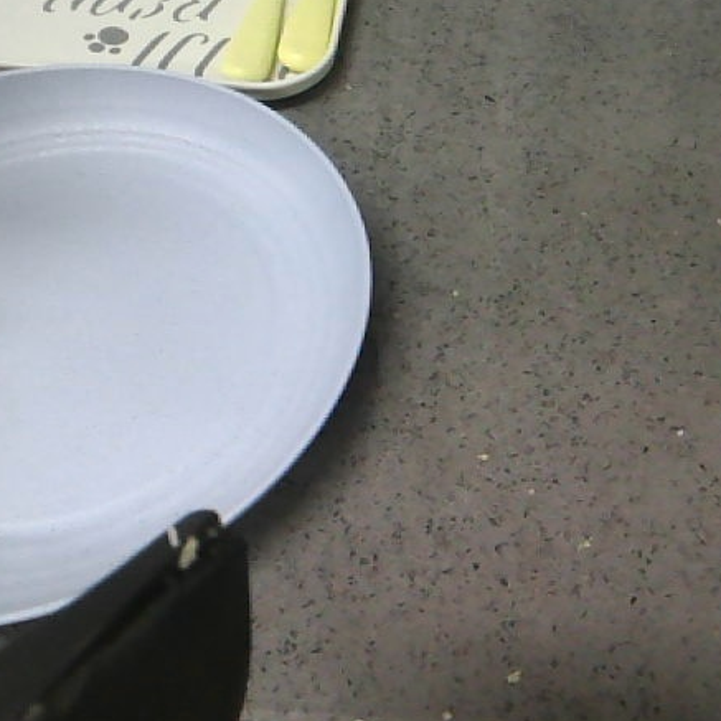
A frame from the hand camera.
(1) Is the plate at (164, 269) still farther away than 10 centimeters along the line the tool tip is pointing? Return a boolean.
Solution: true
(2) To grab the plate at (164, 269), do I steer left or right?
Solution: left
